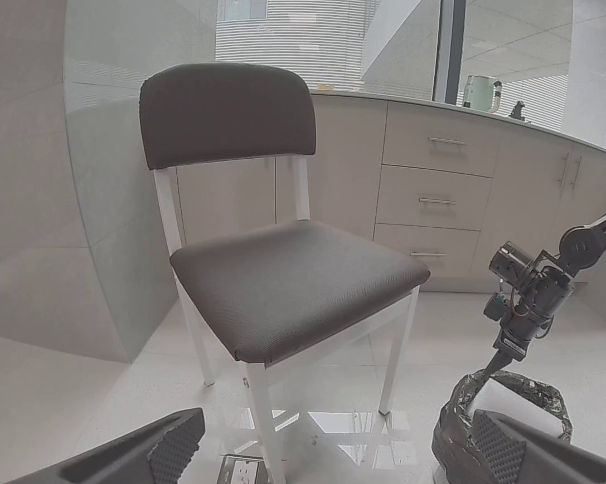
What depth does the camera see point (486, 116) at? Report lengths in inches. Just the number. 34.7
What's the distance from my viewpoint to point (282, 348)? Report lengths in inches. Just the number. 12.6
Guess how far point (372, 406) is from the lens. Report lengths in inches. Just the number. 26.8
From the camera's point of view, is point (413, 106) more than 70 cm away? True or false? true
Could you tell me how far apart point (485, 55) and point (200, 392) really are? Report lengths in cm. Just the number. 191.7
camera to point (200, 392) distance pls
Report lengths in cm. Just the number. 72.0
